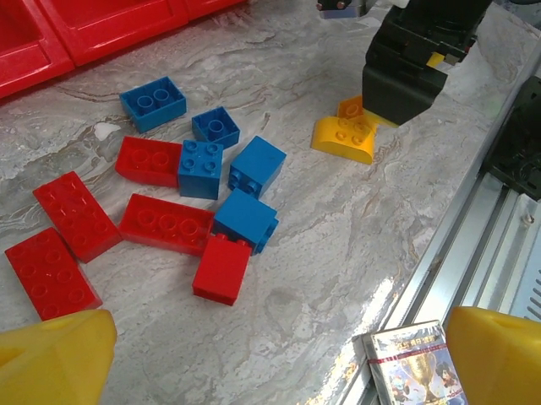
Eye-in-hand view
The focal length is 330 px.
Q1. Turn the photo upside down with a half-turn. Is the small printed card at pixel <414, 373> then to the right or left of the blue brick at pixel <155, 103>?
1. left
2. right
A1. 1

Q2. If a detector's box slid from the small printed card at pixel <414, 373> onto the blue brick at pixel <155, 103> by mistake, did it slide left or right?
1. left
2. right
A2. 1

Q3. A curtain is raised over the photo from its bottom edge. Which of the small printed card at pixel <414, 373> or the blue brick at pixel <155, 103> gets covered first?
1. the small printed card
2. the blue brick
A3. 1

